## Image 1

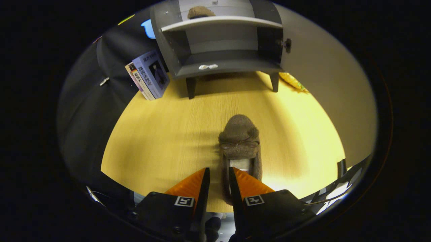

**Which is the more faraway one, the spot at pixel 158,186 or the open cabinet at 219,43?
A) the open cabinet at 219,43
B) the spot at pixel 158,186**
A) the open cabinet at 219,43

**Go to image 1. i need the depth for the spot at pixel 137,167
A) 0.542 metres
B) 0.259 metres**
B) 0.259 metres

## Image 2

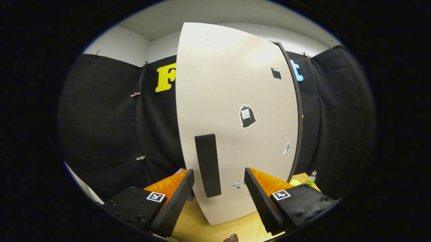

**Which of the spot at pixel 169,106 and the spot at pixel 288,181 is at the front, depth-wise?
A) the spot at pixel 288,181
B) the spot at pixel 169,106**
A) the spot at pixel 288,181

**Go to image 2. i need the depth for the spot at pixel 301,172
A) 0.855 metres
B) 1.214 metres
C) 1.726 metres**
A) 0.855 metres

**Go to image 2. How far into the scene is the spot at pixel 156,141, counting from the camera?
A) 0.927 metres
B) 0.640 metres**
A) 0.927 metres

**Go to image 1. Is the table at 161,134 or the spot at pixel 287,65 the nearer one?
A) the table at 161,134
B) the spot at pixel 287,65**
B) the spot at pixel 287,65

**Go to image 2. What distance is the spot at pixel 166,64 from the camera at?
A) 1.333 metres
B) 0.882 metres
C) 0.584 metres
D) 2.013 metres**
B) 0.882 metres

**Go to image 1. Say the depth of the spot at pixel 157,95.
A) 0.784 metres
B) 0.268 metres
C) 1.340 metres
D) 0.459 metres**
D) 0.459 metres

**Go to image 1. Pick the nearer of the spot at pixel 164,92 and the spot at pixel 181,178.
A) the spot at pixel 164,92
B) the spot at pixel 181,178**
B) the spot at pixel 181,178

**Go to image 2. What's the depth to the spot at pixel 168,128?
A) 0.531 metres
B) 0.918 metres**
B) 0.918 metres

